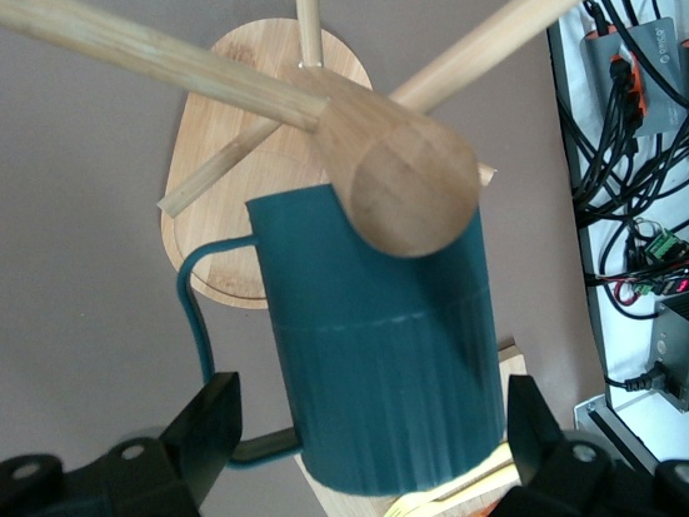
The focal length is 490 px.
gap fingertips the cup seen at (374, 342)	4.0 cm
